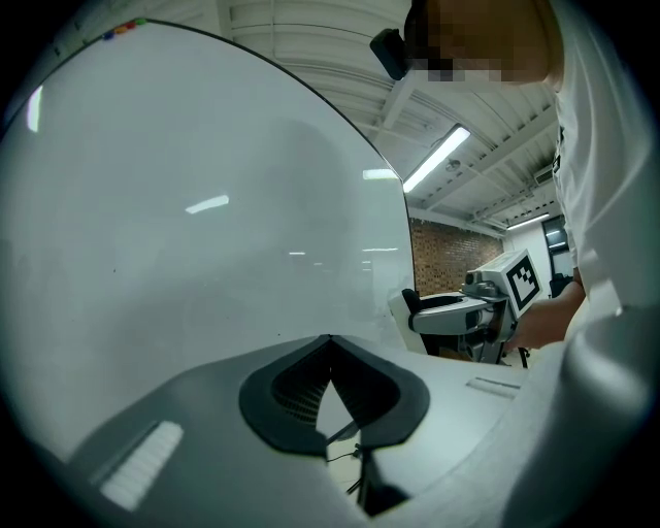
**Question:** Quick one: pixel (378, 317) or the brick wall near (454, 257), which is farther out from the camera?
**Answer:** The brick wall near (454, 257)

**Question:** So how far away from us is pixel (375, 156) in this picture? Roughly is fine.
**Answer:** 56 centimeters

**Question:** I need the actual distance from the brick wall near (454, 257) to pixel (375, 156), not the on-screen one. Roughly is fine.
**Answer:** 341 centimeters

**Question:** Can you tell me whether pixel (236, 306) or pixel (297, 173) is closer to the camera?
**Answer:** Pixel (236, 306)

**Question:** I need to know which is nearer the camera, pixel (378, 311) or pixel (233, 164).
**Answer:** Pixel (233, 164)

**Question:** How far does pixel (295, 254) lie from the point of view of this shot? Roughly is fine.
**Answer:** 24 centimeters

